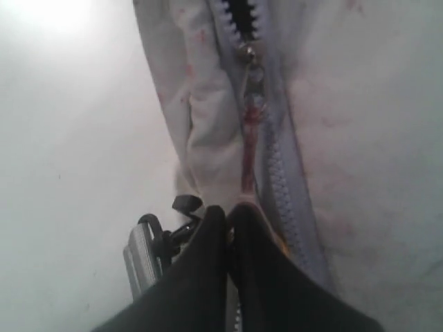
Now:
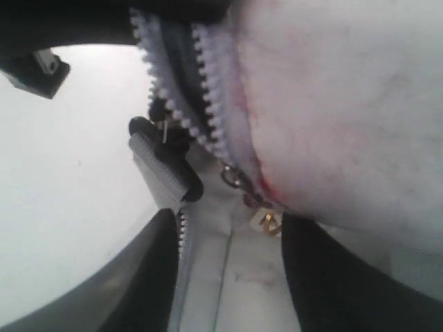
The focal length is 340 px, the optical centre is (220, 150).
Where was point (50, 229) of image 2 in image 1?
[29, 246]
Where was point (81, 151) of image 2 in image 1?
[63, 160]
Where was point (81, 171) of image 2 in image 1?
[63, 181]
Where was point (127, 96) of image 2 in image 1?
[113, 101]
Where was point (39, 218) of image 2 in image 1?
[17, 233]
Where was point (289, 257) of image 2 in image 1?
on the gripper
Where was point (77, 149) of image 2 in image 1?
[59, 157]
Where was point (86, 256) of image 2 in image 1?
[70, 275]
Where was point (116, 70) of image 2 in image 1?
[101, 73]
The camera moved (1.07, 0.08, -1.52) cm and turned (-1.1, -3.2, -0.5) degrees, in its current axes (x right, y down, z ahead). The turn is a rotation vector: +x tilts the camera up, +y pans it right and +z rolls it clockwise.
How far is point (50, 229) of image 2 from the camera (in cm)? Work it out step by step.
Match in image 1: (29, 246)
Lens distortion: small
Corrected for the turn = (29, 246) rotated by (1.1, 3.2, 0.5) degrees = (53, 235)
Disparity in y = 235 − 229 = 6 px, too small to triangulate
Estimated depth ≈ 30.9 cm
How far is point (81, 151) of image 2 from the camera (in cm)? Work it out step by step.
Match in image 1: (63, 160)
Lens distortion: small
Corrected for the turn = (63, 160) rotated by (1.1, 3.2, 0.5) degrees = (85, 152)
Disparity in x = 85 − 81 = 4 px, too small to triangulate
Estimated depth ≈ 32.4 cm
